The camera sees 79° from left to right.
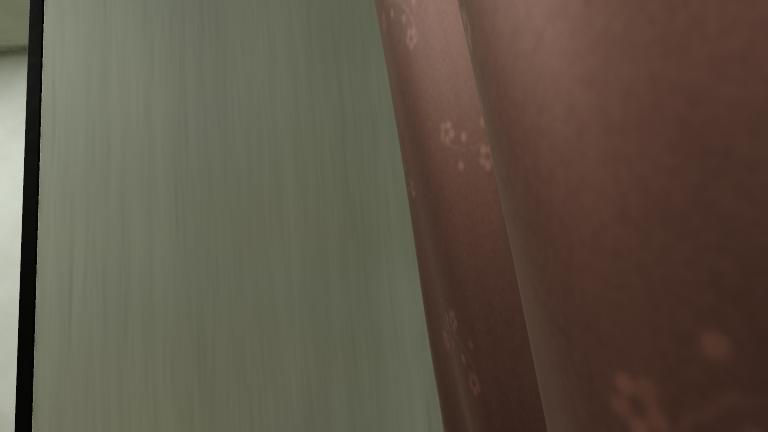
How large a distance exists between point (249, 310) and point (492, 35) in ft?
1.759

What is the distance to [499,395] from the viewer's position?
31.2 cm

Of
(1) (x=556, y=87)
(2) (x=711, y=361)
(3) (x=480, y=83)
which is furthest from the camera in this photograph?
(3) (x=480, y=83)

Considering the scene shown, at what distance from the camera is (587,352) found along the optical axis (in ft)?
0.419

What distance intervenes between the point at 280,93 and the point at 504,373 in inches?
19.88

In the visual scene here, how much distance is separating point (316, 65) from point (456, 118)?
401 mm

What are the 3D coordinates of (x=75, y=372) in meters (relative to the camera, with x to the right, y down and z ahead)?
(-0.394, 0.200, 0.591)

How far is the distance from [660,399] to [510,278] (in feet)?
0.610

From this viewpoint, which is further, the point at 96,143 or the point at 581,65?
the point at 96,143

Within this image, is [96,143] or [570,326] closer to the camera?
[570,326]

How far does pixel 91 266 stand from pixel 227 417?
0.269 m

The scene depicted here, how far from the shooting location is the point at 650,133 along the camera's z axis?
0.109 meters

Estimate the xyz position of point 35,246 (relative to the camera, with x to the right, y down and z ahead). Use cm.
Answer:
(-46.5, 4.1, 61.8)

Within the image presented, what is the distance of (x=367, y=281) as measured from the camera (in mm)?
617

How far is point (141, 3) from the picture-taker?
0.681 metres

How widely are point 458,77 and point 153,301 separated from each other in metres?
0.500

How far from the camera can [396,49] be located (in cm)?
38.8

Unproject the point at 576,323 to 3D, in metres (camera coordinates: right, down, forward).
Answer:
(0.054, 0.030, 0.131)

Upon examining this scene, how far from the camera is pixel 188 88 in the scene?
0.659 m

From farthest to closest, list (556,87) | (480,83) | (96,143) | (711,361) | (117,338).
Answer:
(96,143) → (117,338) → (480,83) → (556,87) → (711,361)

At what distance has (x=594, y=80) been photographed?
11.9cm

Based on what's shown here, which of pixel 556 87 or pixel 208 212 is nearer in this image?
pixel 556 87

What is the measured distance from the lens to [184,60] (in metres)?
0.667
